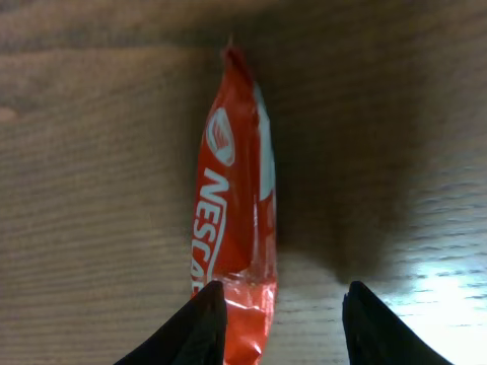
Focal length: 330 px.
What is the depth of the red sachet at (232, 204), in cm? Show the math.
True span ≈ 2.2 cm
Opposite edges: (195, 204), (275, 204)
Span in pixels = 275 - 195 = 80 px
Depth = focal length × true span / span in pixels = 330 × 2.2 / 80 = 9.1 cm
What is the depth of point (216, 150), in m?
0.09
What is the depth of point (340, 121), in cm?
9.1
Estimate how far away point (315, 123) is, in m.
0.09
